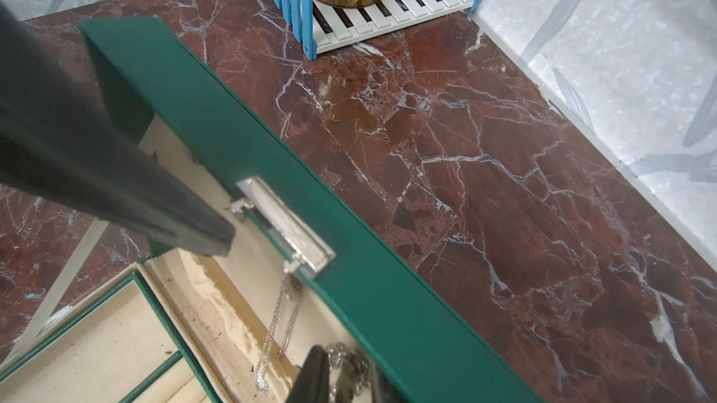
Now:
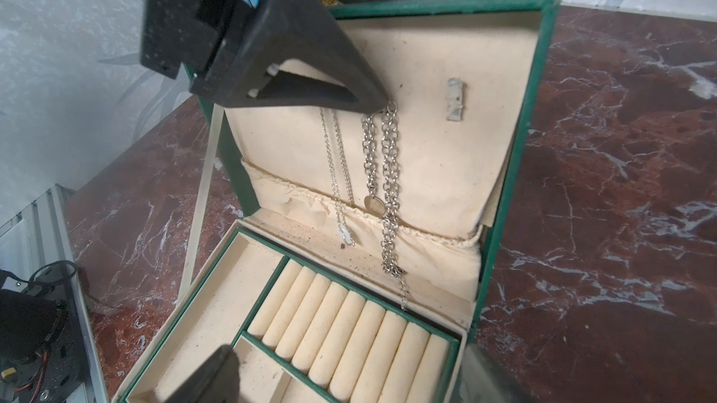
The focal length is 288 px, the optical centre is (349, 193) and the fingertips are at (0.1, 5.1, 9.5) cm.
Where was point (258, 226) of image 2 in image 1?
[160, 285]
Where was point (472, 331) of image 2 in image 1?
out of view
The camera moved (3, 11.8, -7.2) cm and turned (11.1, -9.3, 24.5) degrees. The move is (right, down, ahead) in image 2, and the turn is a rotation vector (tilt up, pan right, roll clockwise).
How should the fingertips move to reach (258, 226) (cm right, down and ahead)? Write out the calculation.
Match in image 1: (160, 285)
Lens distortion: small
With the camera's turn undone = (160, 285) rotated by (-11.1, 9.3, -24.5) degrees = (270, 405)
Parallax in y = 405 - 226 = 179 px
Pixels from centre = 405 - 193 = 212 px
Depth = (focal length · move down - pixels from centre · move ahead) / parallax = (288 · 11.8 - 212 · (-7.2)) / 179 = (3398.4 - (-1526.4)) / 179 = 4924.8 / 179 = 27.5 cm
Right of the camera ≈ -8.7 cm
Down from the camera ≈ 2.9 cm
From the fingertips = (right, down, depth) - fingertips = (-8.7, 2.9, 27.5) - (0.1, 5.1, 9.5) = (-8.8, -2.2, 18.0) cm
Between the fingers? no
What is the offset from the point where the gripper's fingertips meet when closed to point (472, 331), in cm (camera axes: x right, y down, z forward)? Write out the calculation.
Match in image 1: out of view, so can't triangulate
Estimated depth ≈ 18.6 cm
Right of the camera ≈ 8.0 cm
Down from the camera ≈ 8.3 cm
From the fingertips = (right, down, depth) - fingertips = (8.0, 8.3, 18.6) - (0.1, 5.1, 9.5) = (7.9, 3.2, 9.1) cm
Between the fingers? no
